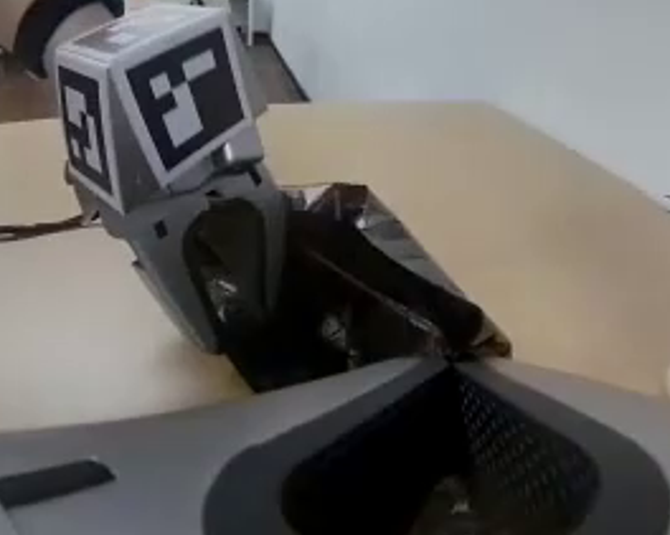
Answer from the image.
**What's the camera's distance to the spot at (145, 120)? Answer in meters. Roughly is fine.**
0.15 meters

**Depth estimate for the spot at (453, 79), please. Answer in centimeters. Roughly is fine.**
94 centimeters

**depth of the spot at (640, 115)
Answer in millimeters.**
457 millimeters

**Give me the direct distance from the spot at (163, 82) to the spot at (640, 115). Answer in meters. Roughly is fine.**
0.67 meters

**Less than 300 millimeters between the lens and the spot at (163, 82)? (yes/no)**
yes

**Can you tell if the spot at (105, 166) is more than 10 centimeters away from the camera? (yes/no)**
yes

